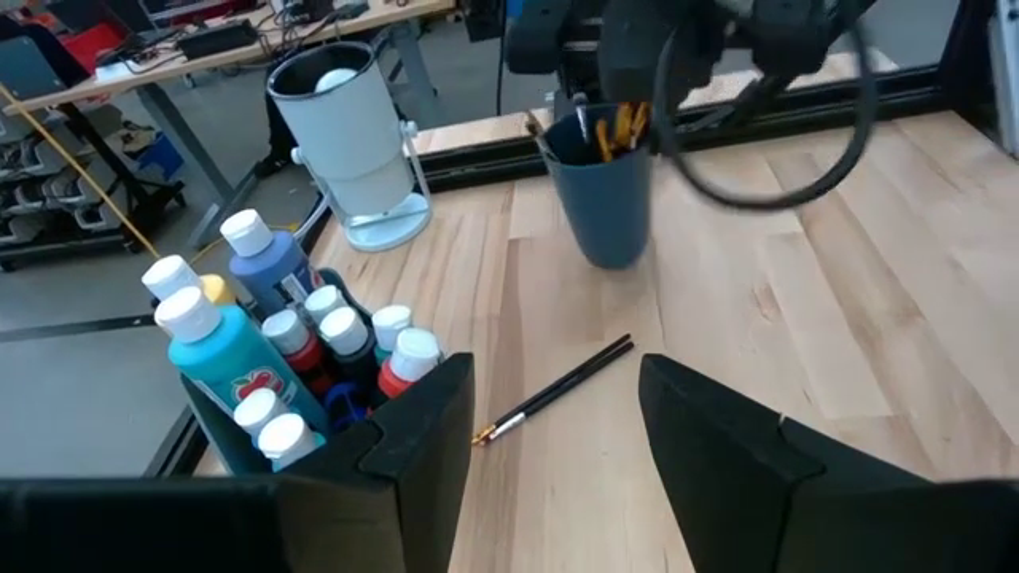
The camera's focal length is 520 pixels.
- Would the tall cylinder make it through a 2 in-wide passage?
- no
- The tall cylinder and the slate-blue cup: which is further from the camera? Use a full sentence.
- Between the tall cylinder and the slate-blue cup, the greater distance from the camera belongs to the tall cylinder.
- Looking at this photo, what's the depth of the loose brush in inches? Use a full sentence.
- Measured from the camera, the loose brush is 15.7 in away.
- Not the pixel distance, the real one: how far is the slate-blue cup at column 604, row 191 from the loose brush at column 558, row 387 in inches? Use a full sentence.
- The distance of the slate-blue cup from the loose brush is about 6.0 in.
- The tall cylinder — how long is it in inches? Use a full sentence.
- A ruler laid along the tall cylinder would read about 8.6 in.
